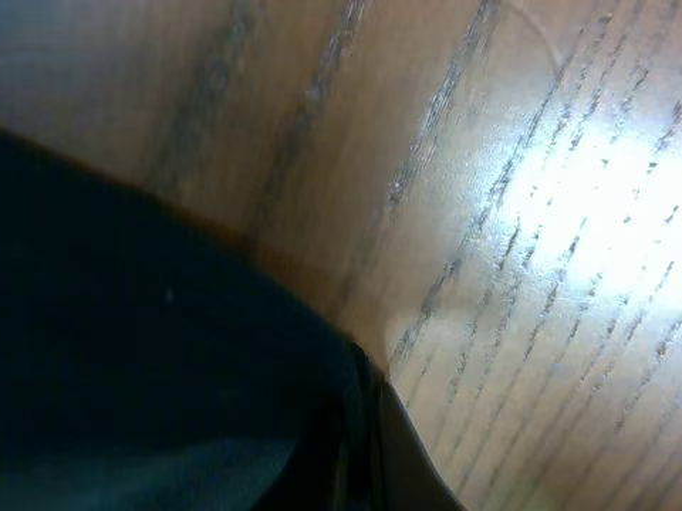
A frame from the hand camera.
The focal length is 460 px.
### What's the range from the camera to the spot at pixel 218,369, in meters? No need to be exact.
0.09 meters

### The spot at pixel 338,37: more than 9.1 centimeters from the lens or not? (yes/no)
no

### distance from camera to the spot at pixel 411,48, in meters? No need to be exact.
0.07 meters

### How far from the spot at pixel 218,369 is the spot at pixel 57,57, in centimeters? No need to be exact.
6 centimeters

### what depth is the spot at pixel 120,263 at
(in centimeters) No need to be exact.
8 centimeters

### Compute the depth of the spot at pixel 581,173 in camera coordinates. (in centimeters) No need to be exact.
7 centimeters

